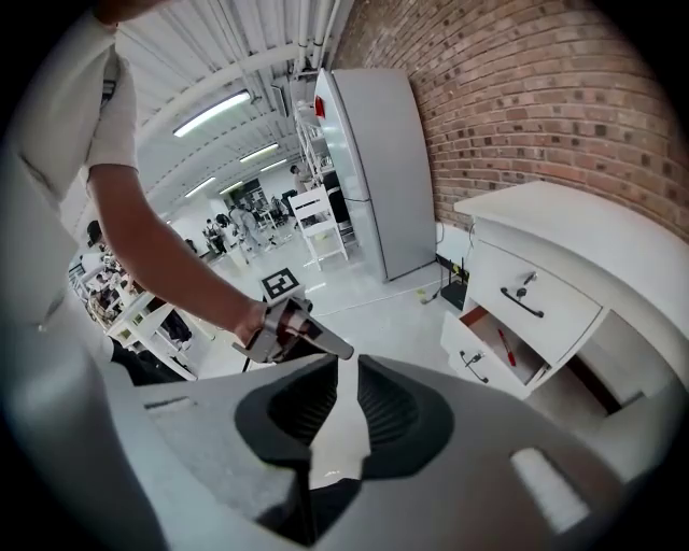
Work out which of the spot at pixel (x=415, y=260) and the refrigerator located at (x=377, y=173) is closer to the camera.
refrigerator located at (x=377, y=173)
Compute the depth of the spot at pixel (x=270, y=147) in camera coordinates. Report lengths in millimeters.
3897
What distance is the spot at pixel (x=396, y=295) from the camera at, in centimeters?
118.8
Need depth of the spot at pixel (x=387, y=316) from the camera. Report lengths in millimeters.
1058
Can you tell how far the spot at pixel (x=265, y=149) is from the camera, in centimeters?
385.9
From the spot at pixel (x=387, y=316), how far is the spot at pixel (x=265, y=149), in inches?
217.0
